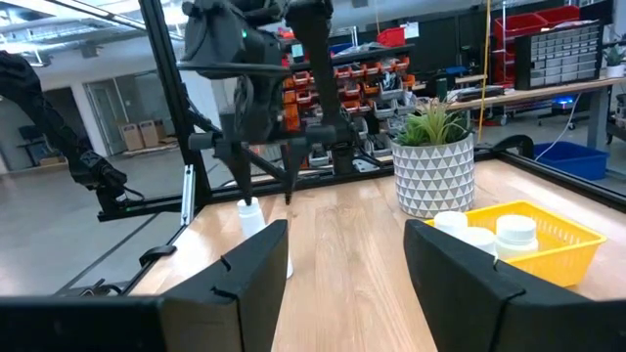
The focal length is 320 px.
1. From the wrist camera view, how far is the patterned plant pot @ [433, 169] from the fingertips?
42.7 centimeters.
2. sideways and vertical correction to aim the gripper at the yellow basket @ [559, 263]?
Right 23.1 centimeters, then down 13.3 centimeters.
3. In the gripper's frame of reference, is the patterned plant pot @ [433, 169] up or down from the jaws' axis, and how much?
Down 10.8 centimeters.
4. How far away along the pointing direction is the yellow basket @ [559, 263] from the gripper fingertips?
16.5 centimeters.
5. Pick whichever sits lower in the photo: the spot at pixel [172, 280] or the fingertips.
The spot at pixel [172, 280].
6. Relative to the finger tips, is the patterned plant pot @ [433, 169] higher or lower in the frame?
Higher.
